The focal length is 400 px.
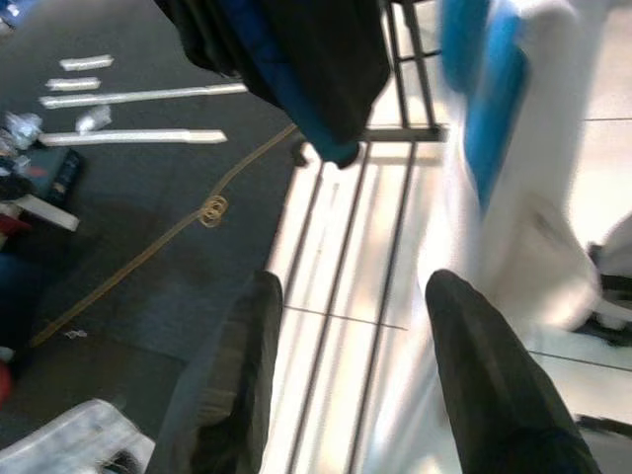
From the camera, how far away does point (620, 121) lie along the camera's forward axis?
0.84 meters

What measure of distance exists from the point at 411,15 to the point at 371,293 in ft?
1.76

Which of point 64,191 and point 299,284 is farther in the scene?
point 64,191

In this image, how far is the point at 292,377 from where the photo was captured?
820mm

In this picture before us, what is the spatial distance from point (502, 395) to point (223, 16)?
355 millimetres

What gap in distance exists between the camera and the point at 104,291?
42.87 inches

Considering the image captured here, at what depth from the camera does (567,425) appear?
0.208 ft

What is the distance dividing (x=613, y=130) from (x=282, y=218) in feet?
2.47

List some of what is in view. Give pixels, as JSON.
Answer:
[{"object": "hanger", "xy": [494, 119]}]

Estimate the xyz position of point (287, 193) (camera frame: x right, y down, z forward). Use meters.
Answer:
(-0.072, -0.110, 1.035)

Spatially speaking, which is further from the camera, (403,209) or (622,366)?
(403,209)

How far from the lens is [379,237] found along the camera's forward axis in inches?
35.41

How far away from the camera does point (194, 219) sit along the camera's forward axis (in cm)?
108.7

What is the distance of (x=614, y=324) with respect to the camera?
62.2cm

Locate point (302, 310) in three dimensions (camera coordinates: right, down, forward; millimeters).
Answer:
(-29, 165, 877)

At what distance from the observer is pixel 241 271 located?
37.79 inches

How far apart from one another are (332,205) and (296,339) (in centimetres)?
32.6
